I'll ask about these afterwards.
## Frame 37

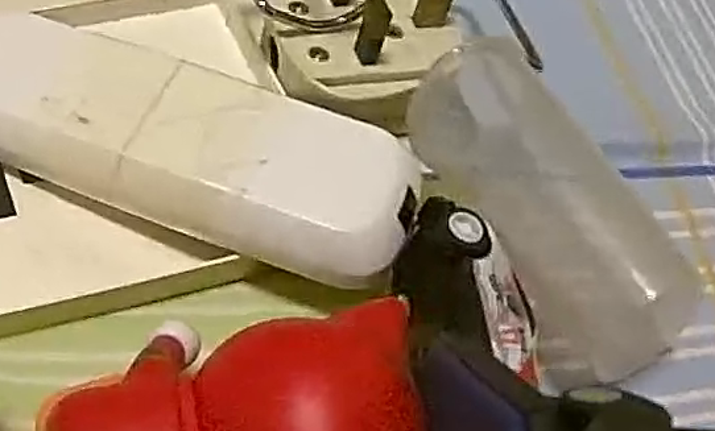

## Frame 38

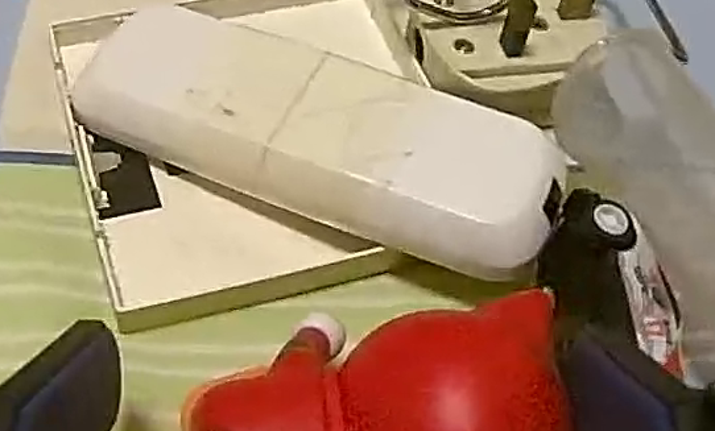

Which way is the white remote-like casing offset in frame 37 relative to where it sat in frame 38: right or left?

left

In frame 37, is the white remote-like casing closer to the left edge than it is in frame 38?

yes

